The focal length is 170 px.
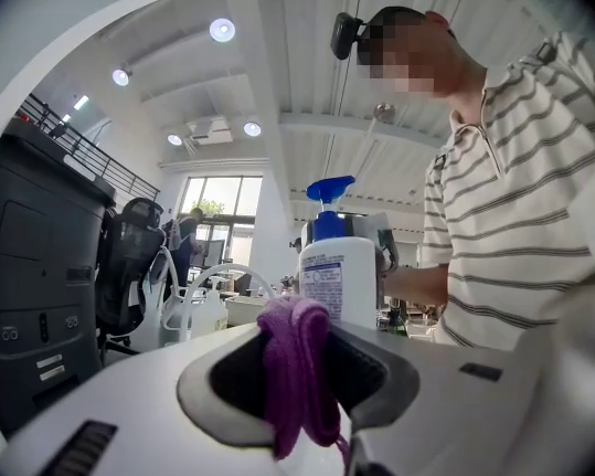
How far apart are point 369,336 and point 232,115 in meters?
5.929

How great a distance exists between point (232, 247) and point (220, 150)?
10.989 ft

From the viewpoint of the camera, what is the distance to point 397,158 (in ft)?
7.242

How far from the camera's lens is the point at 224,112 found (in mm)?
4054

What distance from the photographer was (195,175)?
214.73 inches

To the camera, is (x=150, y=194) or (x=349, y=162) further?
(x=150, y=194)

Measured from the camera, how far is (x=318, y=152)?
230.3cm

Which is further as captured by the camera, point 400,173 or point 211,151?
point 211,151

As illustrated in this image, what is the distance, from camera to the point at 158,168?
15.473ft

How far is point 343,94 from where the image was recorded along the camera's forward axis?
1.385m

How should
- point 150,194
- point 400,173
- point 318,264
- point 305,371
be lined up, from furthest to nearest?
point 150,194
point 400,173
point 318,264
point 305,371

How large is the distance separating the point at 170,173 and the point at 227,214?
117.29 inches

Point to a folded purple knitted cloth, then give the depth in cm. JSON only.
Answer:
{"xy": [298, 385], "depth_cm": 6.6}

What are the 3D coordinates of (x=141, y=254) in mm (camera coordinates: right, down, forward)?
(-953, 100, 790)

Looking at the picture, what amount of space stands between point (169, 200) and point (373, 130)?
646.5cm

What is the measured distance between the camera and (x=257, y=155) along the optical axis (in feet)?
16.296

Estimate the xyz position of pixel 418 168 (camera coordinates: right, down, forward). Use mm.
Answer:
(2007, -1148, 2309)

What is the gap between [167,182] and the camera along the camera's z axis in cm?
512.4
